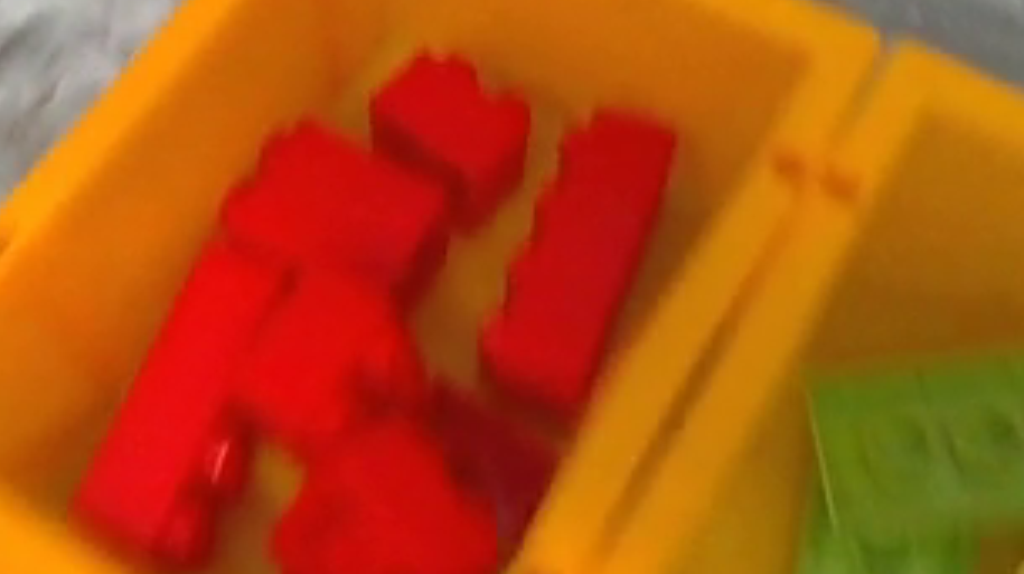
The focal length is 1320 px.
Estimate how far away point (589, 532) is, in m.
0.205
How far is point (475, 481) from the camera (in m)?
0.260
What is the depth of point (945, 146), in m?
0.241
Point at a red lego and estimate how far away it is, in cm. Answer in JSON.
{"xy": [542, 350], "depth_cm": 26.5}
